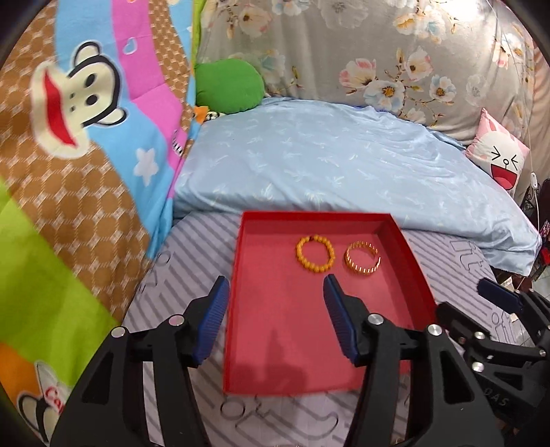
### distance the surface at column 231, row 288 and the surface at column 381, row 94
109.5 centimetres

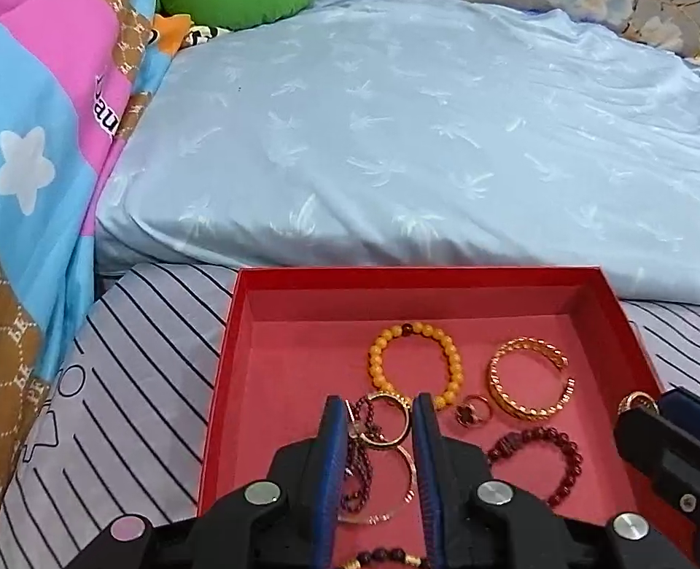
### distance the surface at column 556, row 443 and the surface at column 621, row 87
65.1 centimetres

